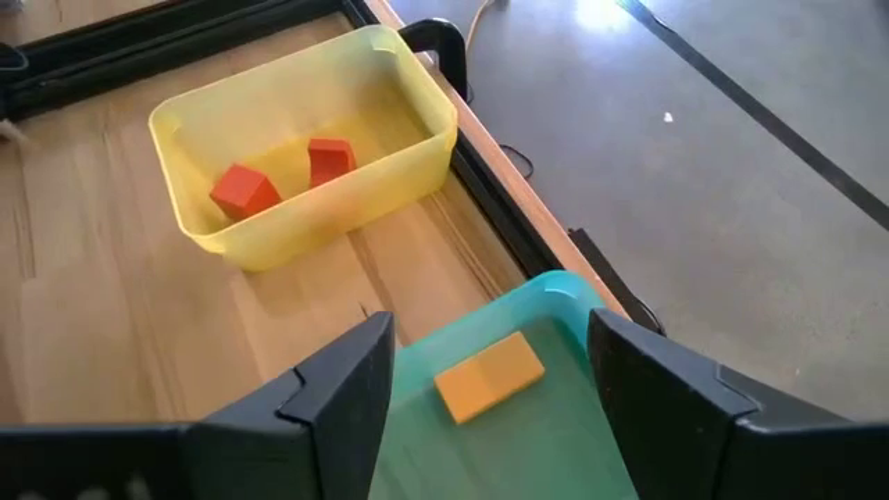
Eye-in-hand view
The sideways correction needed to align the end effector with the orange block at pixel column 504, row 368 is 2.0 centimetres right.
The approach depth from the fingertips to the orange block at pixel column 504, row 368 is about 13.3 centimetres.
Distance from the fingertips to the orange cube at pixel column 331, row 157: 26.4 centimetres.
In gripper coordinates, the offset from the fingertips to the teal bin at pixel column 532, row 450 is 3.5 centimetres right, 14.6 centimetres down and 11.0 centimetres forward.
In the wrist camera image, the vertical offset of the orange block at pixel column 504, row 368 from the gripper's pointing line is 10.5 centimetres down.
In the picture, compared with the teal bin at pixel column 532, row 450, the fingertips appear higher.
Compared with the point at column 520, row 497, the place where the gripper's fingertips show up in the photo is higher.
